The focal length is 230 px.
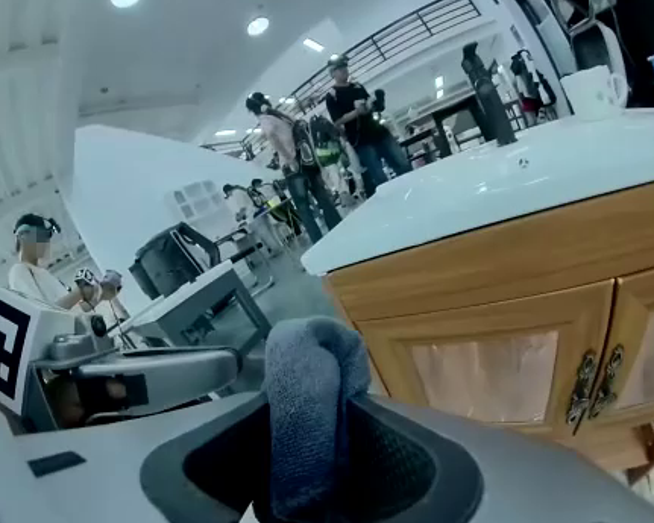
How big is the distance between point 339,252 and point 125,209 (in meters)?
3.743

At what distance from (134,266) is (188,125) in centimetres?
402.6

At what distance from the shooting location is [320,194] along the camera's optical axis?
1800 millimetres

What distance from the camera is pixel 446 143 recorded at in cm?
163.1

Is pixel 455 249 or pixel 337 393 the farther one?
pixel 455 249

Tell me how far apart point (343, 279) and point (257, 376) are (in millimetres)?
1107

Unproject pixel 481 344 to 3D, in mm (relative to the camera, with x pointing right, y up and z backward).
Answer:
(169, -87, -215)

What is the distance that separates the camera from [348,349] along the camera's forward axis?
0.095 meters

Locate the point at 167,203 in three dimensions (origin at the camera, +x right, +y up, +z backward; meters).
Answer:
(-2.451, 0.942, -3.077)

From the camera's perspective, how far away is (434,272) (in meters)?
0.200

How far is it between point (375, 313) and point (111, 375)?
24.0 centimetres

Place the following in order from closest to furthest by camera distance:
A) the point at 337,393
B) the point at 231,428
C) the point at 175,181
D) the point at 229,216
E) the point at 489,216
1. the point at 231,428
2. the point at 337,393
3. the point at 489,216
4. the point at 175,181
5. the point at 229,216

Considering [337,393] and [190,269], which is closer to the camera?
[337,393]

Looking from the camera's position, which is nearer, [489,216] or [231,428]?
[231,428]

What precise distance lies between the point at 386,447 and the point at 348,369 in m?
0.035

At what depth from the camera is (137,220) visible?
8.718 feet

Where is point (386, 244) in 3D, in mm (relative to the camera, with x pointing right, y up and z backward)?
(55, 16, -210)

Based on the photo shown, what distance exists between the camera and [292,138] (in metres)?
1.514

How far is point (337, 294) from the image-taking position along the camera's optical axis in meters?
0.262

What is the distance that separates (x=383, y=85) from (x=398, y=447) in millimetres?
5970

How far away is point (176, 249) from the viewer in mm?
2078

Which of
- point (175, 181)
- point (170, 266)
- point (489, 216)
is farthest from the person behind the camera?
point (175, 181)

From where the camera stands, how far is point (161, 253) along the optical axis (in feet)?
6.440
